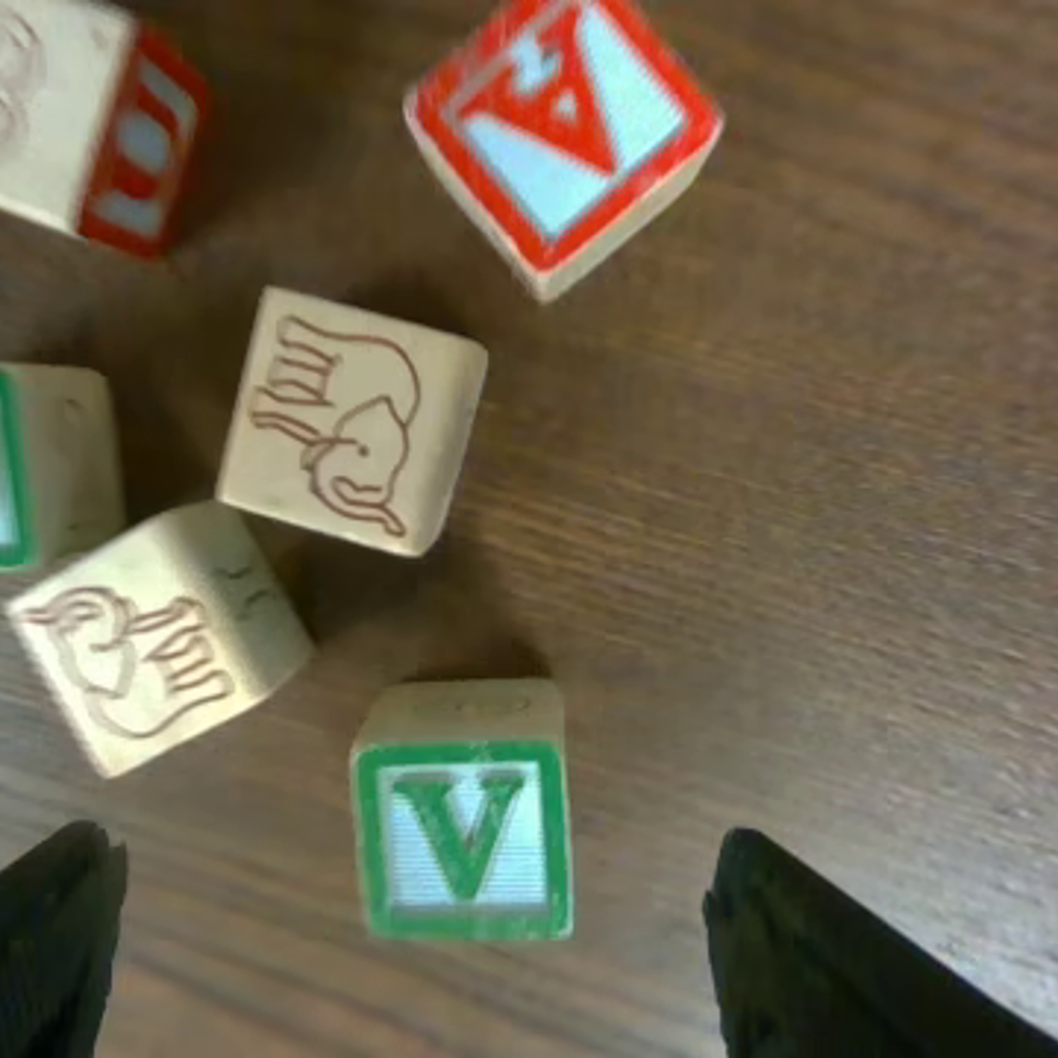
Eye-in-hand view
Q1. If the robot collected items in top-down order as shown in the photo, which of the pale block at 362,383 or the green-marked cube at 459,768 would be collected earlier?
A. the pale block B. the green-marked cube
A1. A

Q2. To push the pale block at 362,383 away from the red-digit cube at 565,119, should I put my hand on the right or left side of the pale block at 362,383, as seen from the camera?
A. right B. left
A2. A

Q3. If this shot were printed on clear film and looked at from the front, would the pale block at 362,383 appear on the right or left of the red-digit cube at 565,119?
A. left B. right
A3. A

